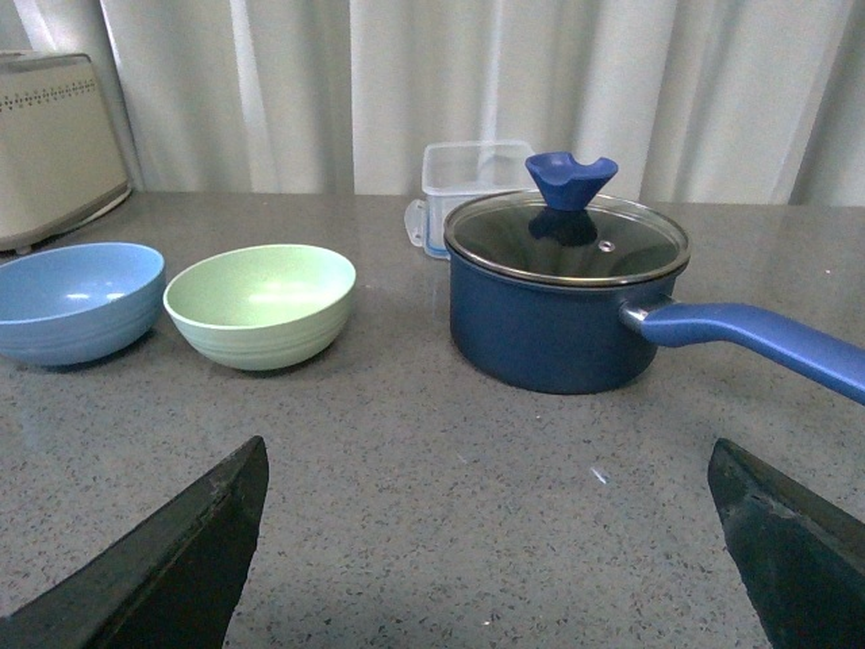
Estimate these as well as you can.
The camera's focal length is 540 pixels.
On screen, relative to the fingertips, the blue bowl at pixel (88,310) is higher.
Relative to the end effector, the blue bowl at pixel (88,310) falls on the left.
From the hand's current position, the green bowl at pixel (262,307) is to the left.
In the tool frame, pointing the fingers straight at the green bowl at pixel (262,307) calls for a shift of 14.7cm left and 13.2cm down.
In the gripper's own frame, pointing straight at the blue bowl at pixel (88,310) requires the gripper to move down.
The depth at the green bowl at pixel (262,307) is 43.5cm.
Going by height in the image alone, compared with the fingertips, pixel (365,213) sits higher.
